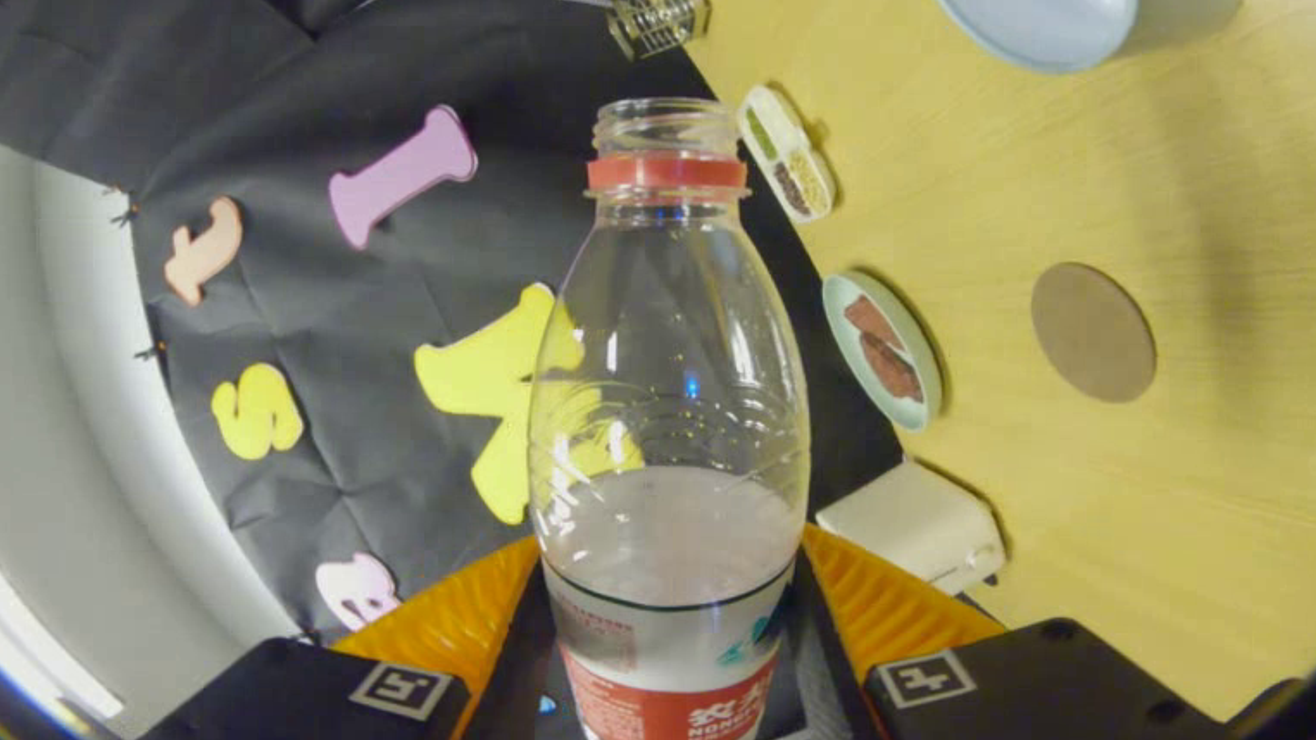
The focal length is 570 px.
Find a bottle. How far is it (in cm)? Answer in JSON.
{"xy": [671, 457], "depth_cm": 9.8}
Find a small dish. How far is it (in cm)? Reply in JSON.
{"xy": [901, 402], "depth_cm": 64.9}
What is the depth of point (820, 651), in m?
0.08
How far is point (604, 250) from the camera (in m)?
0.11
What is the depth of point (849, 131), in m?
0.51
